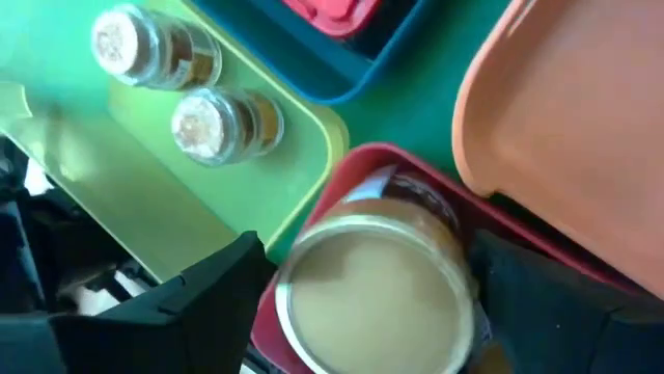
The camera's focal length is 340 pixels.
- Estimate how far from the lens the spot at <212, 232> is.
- The depth is 23.5 cm.
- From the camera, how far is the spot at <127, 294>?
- Its depth is about 25.8 cm.
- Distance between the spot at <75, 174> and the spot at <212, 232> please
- Close to 9.4 cm.
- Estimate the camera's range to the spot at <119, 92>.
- Maybe 25.4 cm.
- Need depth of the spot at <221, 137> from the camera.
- 16.6 cm from the camera.
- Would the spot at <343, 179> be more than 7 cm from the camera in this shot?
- Yes.
